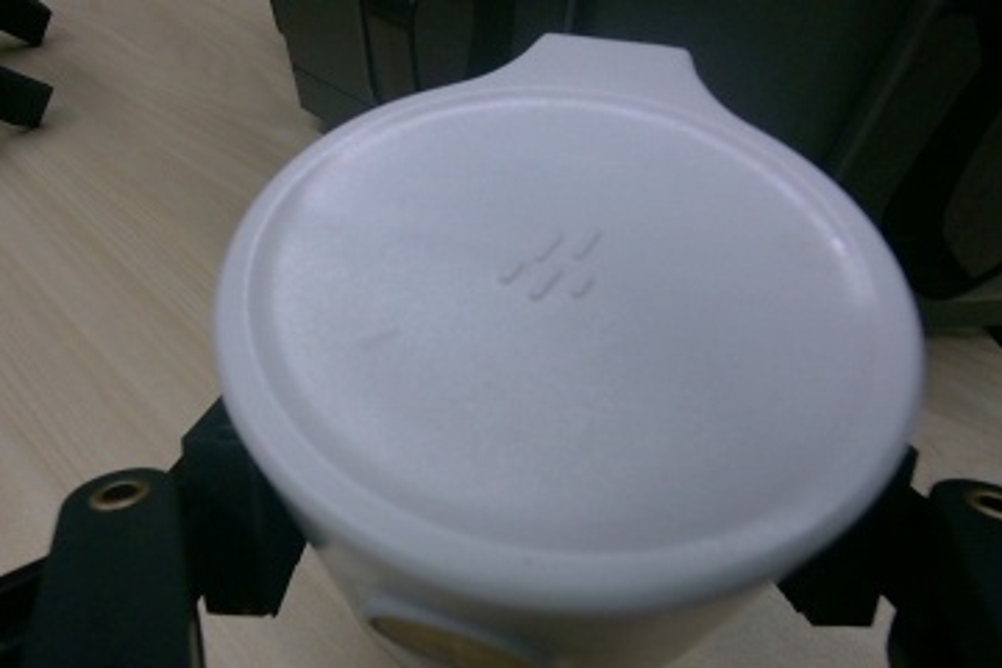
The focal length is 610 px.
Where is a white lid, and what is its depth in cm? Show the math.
Pixel: (571, 340)
Edge pixels: (269, 473), (866, 221)
Apparent size = √((866 − 269)² + (473 − 221)²) = 648 px
Real size ≈ 8.1 cm
Distance = focal length × real size ÷ apparent size = 610 × 8.1 ÷ 648 = 7.6 cm
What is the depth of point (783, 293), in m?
0.074
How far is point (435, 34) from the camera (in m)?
0.192
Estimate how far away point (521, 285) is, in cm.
7.6
